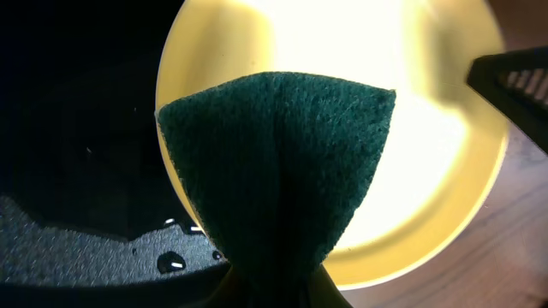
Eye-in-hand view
Estimate depth: pixel (441, 72).
=> About 187 millimeters
Estimate depth: pixel (153, 85).
=> About 148 millimeters
Estimate depth: pixel (193, 228).
=> About 160 millimeters
Estimate depth: pixel (433, 24).
=> About 182 millimeters
Estimate depth: pixel (533, 38).
=> About 260 millimeters
Estimate depth: pixel (416, 251).
=> About 185 millimeters
Looking at this photo, what's the depth of pixel (10, 127)?
=> About 129 millimeters
